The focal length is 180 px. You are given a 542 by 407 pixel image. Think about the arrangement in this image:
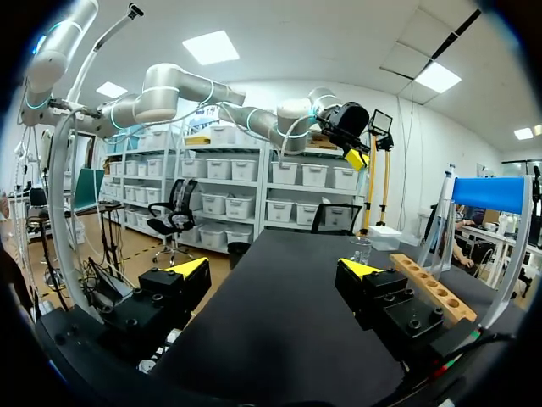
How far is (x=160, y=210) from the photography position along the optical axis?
2201 mm

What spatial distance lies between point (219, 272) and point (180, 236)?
87.9 centimetres

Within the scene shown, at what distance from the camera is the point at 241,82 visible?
2.418 m

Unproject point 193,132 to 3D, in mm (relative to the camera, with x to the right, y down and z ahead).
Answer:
(-1317, -1070, 2558)

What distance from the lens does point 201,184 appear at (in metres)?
2.457

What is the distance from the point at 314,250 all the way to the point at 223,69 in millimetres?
2767

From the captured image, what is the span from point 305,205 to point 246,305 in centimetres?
163.9

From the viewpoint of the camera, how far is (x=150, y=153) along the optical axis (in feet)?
8.024

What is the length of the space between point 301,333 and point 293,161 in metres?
2.211

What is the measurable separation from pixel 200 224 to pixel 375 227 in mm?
2152

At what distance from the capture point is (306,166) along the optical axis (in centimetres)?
186.0

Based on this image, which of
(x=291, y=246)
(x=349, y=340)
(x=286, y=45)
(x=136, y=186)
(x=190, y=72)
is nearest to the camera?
(x=349, y=340)

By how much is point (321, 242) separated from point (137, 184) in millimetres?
3419

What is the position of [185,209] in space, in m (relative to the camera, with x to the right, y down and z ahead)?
(-0.939, 0.119, 1.731)

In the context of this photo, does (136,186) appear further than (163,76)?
Yes

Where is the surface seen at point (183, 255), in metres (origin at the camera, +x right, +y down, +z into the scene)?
(-1.132, 0.708, 1.935)

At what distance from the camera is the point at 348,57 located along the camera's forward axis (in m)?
1.565

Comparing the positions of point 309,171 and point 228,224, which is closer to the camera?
point 309,171

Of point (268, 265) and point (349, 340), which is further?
point (268, 265)

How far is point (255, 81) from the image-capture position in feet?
7.837

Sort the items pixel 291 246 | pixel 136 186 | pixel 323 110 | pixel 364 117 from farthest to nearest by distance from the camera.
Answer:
pixel 136 186, pixel 291 246, pixel 323 110, pixel 364 117

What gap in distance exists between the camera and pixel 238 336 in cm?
18.6

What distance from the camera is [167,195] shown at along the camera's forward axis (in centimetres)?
219.7
